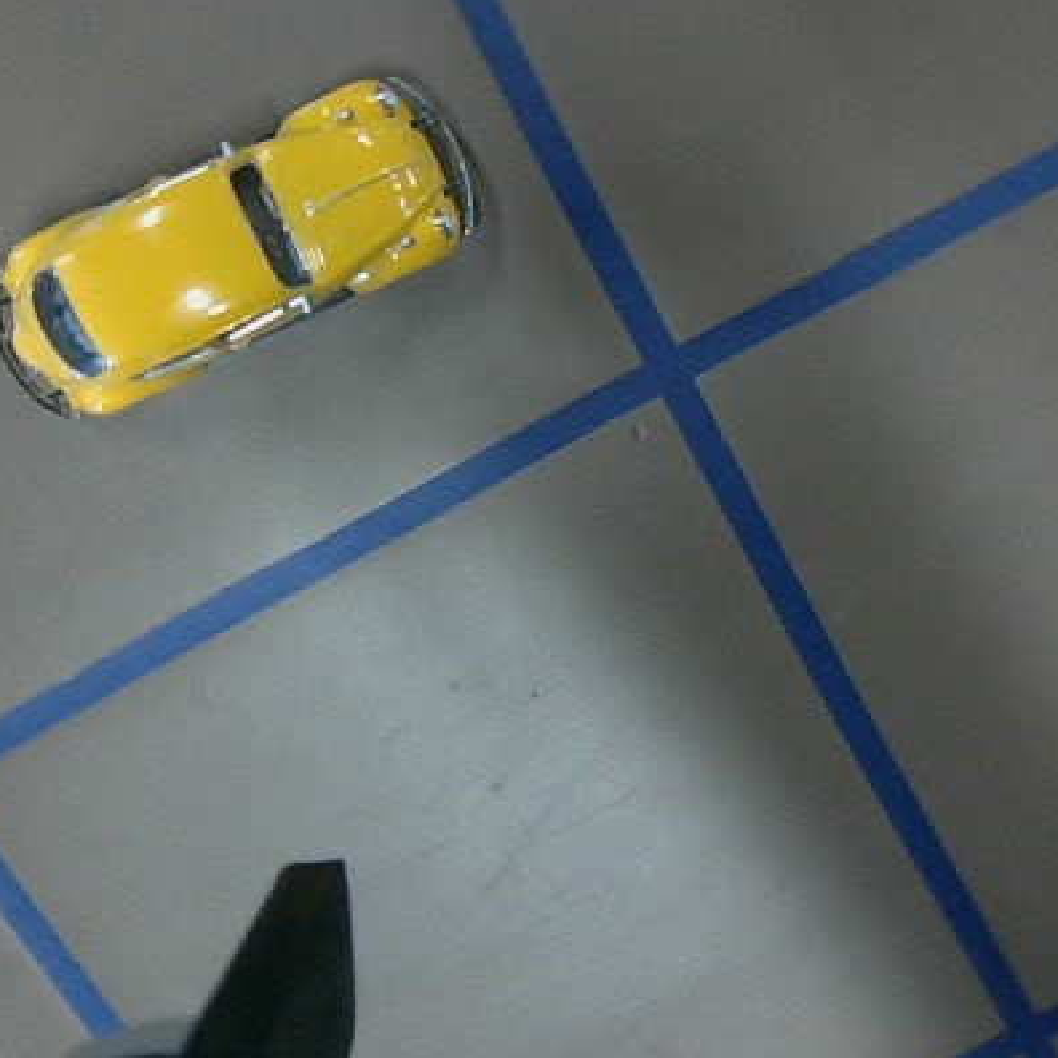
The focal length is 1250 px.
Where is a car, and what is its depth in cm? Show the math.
Location: (113, 305)
Edges: (4, 359), (461, 139)
Apparent size = sqrt((461 - 4)^2 + (359 - 139)^2) = 507 px
True size: about 13.4 cm
Distance = focal length * true size / apparent size = 1250 * 13.4 / 507 = 33.0 cm
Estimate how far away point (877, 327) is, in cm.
34.6
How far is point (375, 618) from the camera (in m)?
0.358
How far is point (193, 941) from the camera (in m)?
0.378
